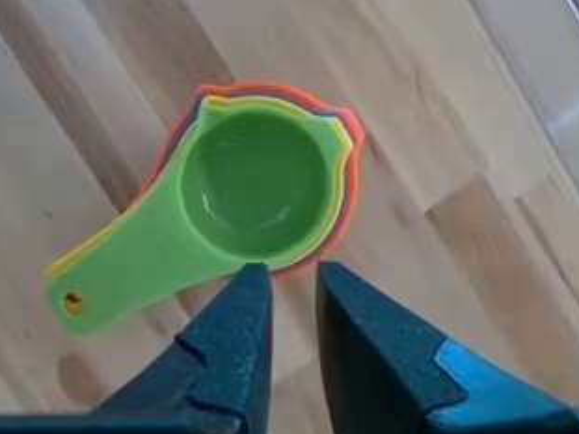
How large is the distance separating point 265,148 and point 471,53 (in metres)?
0.139

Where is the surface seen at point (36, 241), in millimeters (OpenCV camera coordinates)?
(-130, 12, 300)

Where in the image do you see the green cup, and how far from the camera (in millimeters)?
(259,192), 268 millimeters

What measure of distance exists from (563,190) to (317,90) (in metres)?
0.144

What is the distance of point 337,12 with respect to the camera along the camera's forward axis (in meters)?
0.314

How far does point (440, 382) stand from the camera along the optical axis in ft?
0.218

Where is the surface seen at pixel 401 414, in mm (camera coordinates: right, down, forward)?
(12, 22, 69)

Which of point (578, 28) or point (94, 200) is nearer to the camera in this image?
point (94, 200)

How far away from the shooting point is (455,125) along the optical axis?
12.84 inches

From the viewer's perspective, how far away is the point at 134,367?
31.0 cm

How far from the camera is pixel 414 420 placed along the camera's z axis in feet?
0.213

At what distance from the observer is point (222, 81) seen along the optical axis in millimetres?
308

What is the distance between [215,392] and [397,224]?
0.271m

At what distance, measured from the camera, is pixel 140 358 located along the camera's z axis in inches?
12.22

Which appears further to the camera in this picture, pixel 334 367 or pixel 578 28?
pixel 578 28

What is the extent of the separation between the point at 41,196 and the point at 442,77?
21.9 centimetres

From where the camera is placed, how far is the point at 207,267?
24.6 cm
